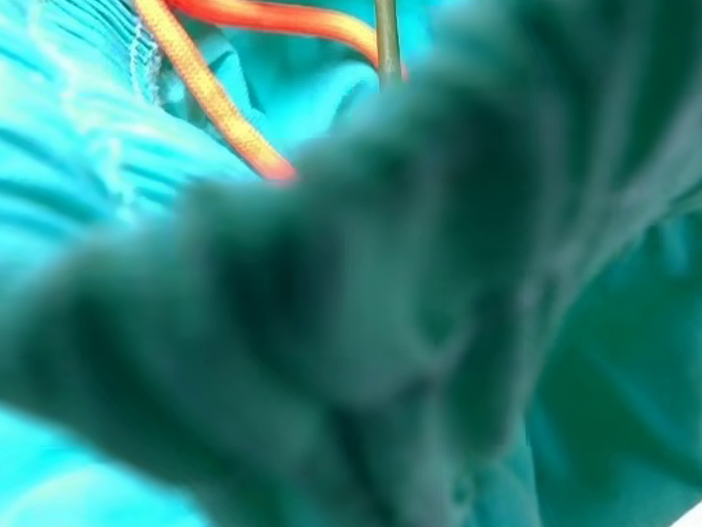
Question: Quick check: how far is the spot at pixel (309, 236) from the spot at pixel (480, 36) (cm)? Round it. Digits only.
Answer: 4

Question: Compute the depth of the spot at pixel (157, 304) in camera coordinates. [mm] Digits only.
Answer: 81

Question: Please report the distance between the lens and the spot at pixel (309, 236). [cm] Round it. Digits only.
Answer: 8

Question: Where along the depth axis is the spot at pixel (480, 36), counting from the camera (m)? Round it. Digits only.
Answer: 0.08

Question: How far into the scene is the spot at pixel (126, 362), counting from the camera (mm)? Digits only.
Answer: 85

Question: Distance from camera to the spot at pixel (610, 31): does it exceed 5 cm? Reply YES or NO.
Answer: YES

